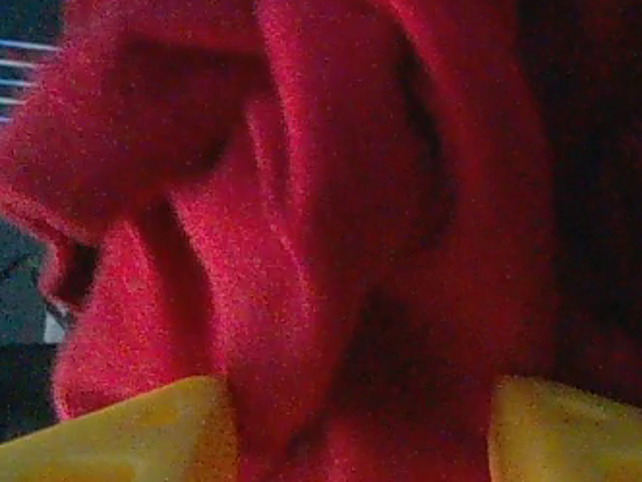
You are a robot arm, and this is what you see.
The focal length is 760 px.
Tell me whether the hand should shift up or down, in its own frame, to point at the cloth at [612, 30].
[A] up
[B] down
A
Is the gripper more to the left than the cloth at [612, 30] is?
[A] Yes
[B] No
A
